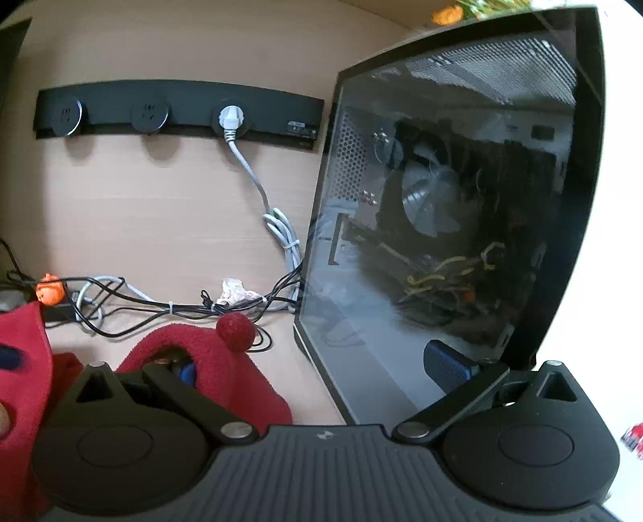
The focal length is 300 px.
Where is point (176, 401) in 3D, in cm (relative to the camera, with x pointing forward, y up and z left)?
(6.4, -3.2, 3.7)

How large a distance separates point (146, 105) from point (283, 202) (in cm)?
25.5

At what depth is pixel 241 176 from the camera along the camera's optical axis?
0.414 metres

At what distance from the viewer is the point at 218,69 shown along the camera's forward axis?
0.327m

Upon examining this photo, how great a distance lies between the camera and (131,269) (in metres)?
0.397

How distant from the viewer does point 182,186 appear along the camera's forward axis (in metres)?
0.388

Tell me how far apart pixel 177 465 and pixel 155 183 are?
428mm

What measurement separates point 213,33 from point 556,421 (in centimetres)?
50.3

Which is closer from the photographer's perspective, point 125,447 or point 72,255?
point 125,447

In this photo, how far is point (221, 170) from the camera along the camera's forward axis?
1.312ft

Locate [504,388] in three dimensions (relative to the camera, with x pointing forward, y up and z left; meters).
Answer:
(0.075, -0.035, -0.056)

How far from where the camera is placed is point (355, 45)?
0.377m

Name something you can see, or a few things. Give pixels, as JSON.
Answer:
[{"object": "red pompom", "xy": [235, 331]}, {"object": "glass-sided computer case", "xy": [462, 220]}]

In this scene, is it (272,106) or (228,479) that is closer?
(228,479)

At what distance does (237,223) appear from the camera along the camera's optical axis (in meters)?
0.440

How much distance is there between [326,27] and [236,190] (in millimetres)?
304

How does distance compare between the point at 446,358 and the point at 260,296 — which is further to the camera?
the point at 260,296

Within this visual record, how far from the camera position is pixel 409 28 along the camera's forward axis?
15.22 inches
